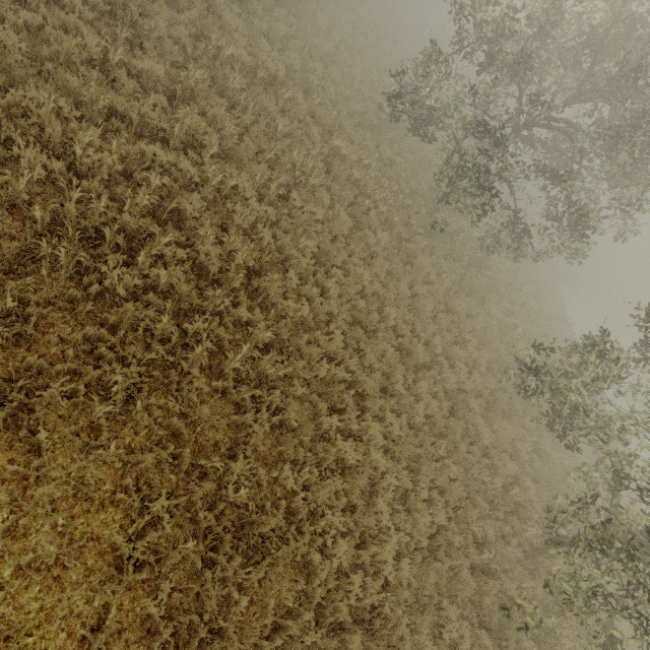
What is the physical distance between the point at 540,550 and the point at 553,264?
3293cm

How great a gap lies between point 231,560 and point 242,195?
282 inches

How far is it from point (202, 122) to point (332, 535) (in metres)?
9.25

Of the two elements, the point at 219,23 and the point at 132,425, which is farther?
the point at 219,23

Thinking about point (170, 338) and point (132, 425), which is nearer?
point (132, 425)

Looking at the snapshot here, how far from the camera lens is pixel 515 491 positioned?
31.5ft

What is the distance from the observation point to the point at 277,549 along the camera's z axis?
4.89 metres

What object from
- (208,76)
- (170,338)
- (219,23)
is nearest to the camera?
(170,338)

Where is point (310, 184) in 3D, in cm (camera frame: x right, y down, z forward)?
(-44, -418, 966)

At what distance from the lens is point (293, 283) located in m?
7.36

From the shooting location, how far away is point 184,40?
849 cm

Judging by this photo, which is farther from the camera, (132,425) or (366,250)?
(366,250)

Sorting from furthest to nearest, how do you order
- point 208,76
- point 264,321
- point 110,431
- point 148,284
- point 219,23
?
point 219,23 → point 208,76 → point 264,321 → point 148,284 → point 110,431

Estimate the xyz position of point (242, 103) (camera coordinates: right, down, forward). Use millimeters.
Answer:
(-2306, -6183, 9055)

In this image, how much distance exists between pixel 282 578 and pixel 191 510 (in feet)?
6.05

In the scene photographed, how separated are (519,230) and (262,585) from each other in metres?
16.1

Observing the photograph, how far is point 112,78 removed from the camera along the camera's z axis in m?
6.90

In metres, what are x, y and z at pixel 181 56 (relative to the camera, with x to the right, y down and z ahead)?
(-3.82, -7.14, 8.63)

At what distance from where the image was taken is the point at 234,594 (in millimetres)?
4281

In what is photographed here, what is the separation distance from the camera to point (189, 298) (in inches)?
220

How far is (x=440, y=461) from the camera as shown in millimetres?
8438

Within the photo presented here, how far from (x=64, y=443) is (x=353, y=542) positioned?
15.4 ft

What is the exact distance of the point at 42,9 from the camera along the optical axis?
6254 millimetres
